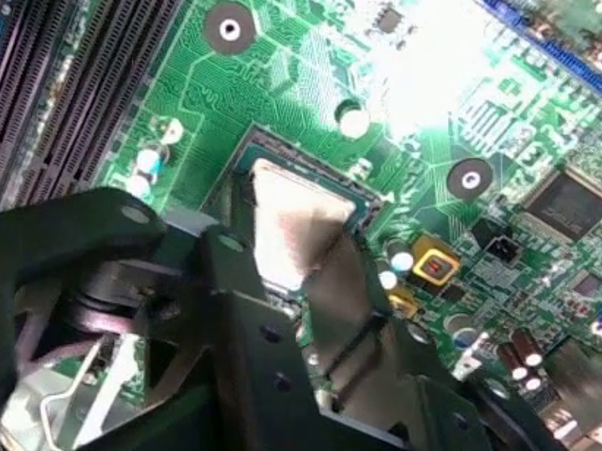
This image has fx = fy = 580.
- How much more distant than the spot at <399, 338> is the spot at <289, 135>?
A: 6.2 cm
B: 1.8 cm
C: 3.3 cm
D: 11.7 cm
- C: 3.3 cm
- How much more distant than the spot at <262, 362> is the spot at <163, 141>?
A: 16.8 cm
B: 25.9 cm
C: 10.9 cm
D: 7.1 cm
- D: 7.1 cm
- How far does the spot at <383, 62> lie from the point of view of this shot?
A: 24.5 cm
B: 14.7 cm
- B: 14.7 cm
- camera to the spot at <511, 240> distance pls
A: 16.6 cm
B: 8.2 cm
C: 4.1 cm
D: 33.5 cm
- A: 16.6 cm
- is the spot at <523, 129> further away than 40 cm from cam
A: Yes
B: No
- B: No
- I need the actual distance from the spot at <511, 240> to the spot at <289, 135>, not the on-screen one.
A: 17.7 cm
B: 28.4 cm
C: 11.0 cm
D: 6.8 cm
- D: 6.8 cm
